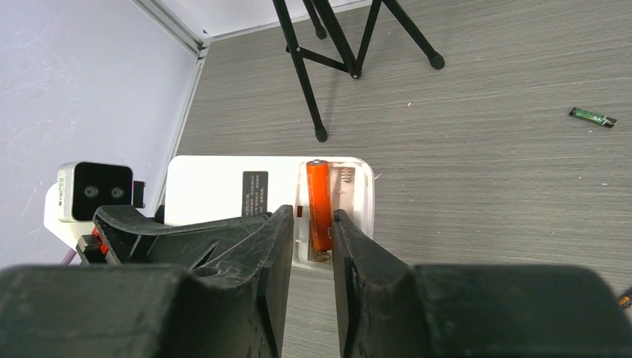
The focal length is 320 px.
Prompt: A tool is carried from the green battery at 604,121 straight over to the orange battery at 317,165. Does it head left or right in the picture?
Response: Left

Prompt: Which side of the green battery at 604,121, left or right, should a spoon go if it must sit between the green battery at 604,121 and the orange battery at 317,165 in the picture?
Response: Left

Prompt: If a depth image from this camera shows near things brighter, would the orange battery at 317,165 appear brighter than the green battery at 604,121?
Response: Yes

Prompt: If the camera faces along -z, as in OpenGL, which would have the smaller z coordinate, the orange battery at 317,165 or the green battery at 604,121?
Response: The green battery

